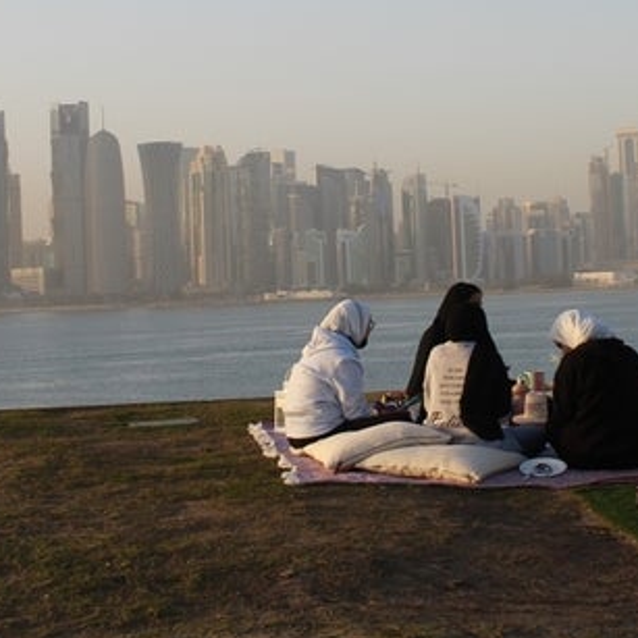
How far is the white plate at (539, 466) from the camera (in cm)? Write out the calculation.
Edges: (518, 468), (567, 468)
Real size ≈ 29.6 cm
Apparent size = 567 − 518 = 49 px
Focal length ≈ 1600 px
Distance = focal length × real size ÷ apparent size = 1600 × 29.6 ÷ 49 = 966.5 cm
